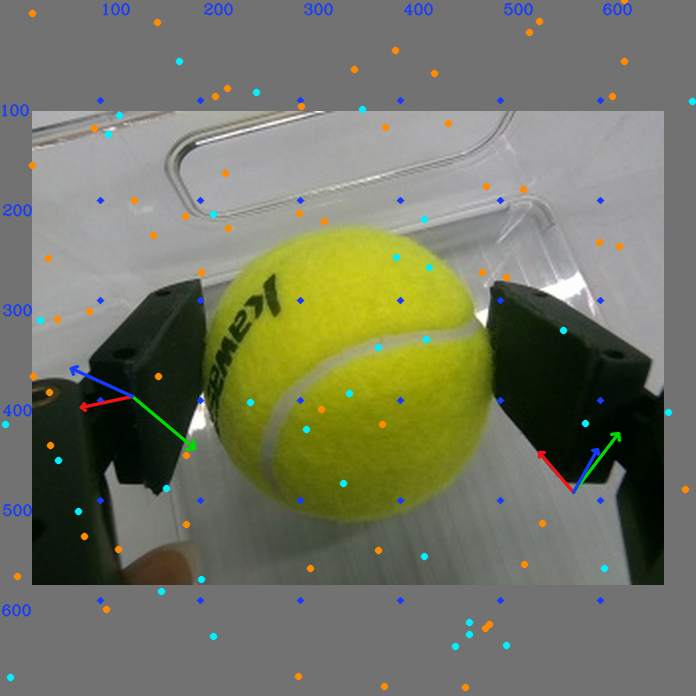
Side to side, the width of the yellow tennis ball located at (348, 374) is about 55 mm.
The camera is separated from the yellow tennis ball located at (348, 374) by 66 mm.
